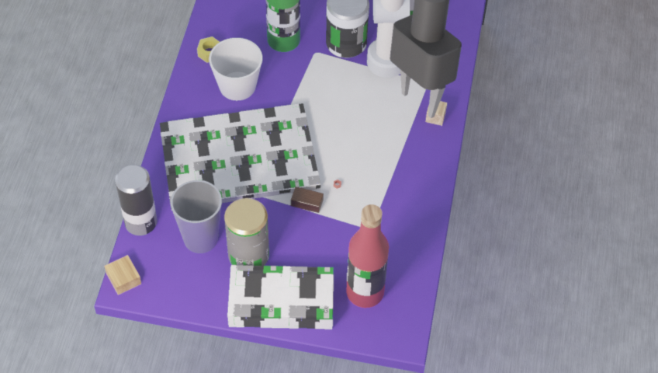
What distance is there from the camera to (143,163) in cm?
217.1

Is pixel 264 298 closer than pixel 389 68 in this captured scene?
Yes

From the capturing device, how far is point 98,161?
3.27 meters

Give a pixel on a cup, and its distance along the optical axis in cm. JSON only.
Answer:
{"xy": [195, 208], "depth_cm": 206.8}

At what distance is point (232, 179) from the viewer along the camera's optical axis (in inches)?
84.15

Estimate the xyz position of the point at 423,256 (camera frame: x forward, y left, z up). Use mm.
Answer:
(2079, -152, -113)

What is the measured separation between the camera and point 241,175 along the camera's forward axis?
214.3cm

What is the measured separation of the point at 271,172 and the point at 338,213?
134 millimetres

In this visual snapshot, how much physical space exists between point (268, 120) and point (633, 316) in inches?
49.19

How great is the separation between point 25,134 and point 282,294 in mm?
1526

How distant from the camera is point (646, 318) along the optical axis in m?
3.04

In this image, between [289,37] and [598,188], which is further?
[598,188]

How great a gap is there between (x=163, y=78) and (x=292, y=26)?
1220mm

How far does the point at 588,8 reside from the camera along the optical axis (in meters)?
3.58

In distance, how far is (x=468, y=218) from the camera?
319.0 cm

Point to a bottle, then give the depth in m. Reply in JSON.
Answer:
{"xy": [368, 260], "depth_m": 1.907}

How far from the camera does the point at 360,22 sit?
2.23 meters

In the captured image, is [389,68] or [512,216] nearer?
[389,68]

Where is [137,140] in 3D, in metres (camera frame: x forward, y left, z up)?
(3.306, 0.491, 0.119)
